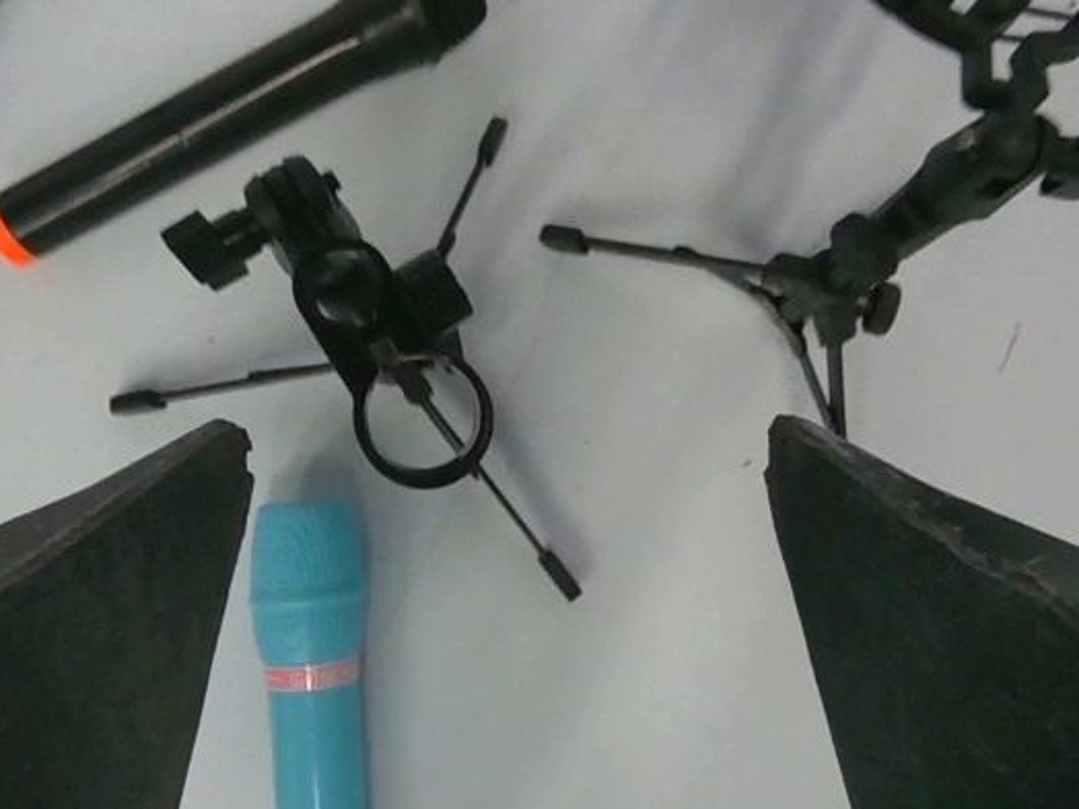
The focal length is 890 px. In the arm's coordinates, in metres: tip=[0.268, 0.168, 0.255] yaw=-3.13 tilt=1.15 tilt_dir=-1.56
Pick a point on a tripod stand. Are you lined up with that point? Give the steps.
Tripod stand: at (351, 299)
Where the gripper would land if lowered straight down: (514, 517)
Offset right in the picture ≈ -0.033 m
Offset up in the picture ≈ 0.032 m
Picture right, in the arm's axes = (cos(yaw), sin(yaw)) = (cos(-3.13), sin(-3.13)) = (-1.000, -0.012)
Picture up, in the arm's axes = (-sin(yaw), cos(yaw)) = (0.012, -1.000)
Move = offset right * picture right + offset up * picture up = -0.033 * (-1.000, -0.012) + 0.032 * (0.012, -1.000) = (0.033, -0.032) m
New position = tip + move = (0.268, 0.168) + (0.033, -0.032) = (0.301, 0.136) m
Distance to move = sqrt(0.033^2 + (-0.032)^2) = 0.046 m
Lined up (within 0.02 m)? 0.046 >= 0.02, so no
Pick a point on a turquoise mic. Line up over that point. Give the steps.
Turquoise mic: at (309, 659)
Where the gripper would land if lowered straight down: (514, 517)
Offset right in the picture ≈ -0.077 m
Offset up in the picture ≈ -0.054 m
Picture right, in the arm's axes = (cos(yaw), sin(yaw)) = (cos(-3.13), sin(-3.13)) = (-1.000, -0.012)
Picture up, in the arm's axes = (-sin(yaw), cos(yaw)) = (0.012, -1.000)
Move = offset right * picture right + offset up * picture up = -0.077 * (-1.000, -0.012) + (-0.054) * (0.012, -1.000) = (0.076, 0.055) m
New position = tip + move = (0.268, 0.168) + (0.076, 0.055) = (0.344, 0.223) m
Distance to move = sqrt(0.076^2 + 0.055^2) = 0.094 m
Lined up already (within 0.02 m)? 0.094 >= 0.02, so no
